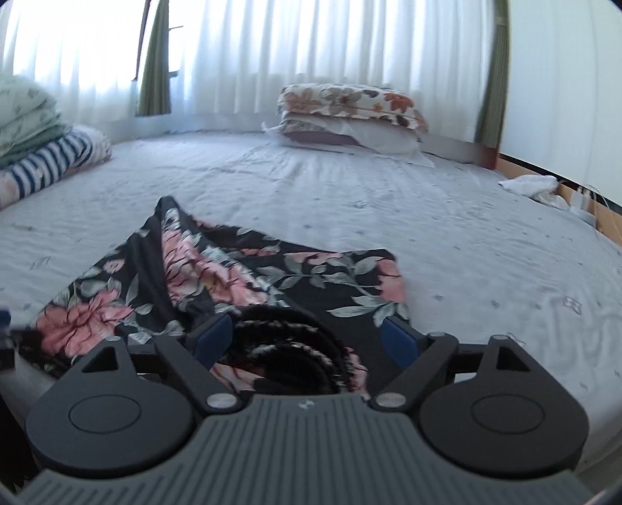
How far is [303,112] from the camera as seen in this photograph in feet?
3.933

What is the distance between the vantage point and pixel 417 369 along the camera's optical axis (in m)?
0.068

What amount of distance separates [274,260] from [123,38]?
1895 millimetres

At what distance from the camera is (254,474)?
36 millimetres

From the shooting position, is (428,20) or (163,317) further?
(428,20)

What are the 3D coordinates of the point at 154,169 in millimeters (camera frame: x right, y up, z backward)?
(-445, 218, -737)

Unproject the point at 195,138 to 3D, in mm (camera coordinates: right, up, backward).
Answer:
(-593, 563, -1382)

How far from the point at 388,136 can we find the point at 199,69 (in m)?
1.251

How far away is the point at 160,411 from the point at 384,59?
1870 millimetres

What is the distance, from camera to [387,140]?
123.3cm

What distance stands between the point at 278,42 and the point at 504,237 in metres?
1.630

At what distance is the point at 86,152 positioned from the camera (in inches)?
29.74

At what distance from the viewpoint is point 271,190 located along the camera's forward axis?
0.599m

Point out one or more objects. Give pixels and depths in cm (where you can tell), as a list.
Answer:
- pants [271,272]: 30.3 cm
- ruffled black waistband [287,349]

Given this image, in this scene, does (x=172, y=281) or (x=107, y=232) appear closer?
(x=172, y=281)

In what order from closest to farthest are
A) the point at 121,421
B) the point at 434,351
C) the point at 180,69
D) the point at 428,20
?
1. the point at 121,421
2. the point at 434,351
3. the point at 428,20
4. the point at 180,69

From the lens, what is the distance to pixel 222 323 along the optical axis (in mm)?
119

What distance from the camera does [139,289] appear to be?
0.238 metres
